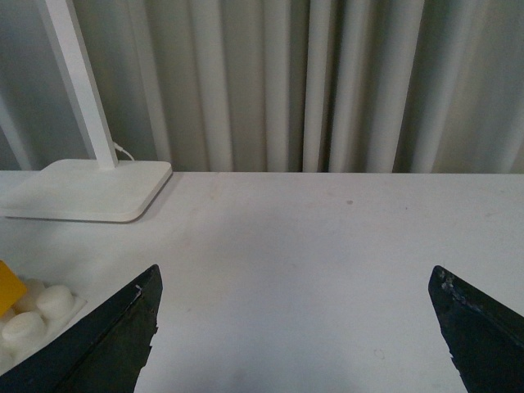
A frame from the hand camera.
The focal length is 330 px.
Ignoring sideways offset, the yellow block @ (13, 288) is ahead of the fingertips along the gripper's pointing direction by 4 in.
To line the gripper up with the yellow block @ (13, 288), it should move 8 in left and 5 in down.
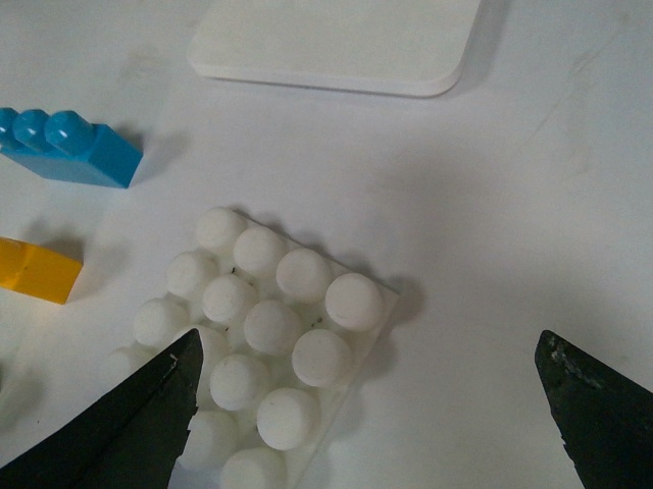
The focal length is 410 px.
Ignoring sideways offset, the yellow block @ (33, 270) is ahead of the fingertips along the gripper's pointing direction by 5 in.
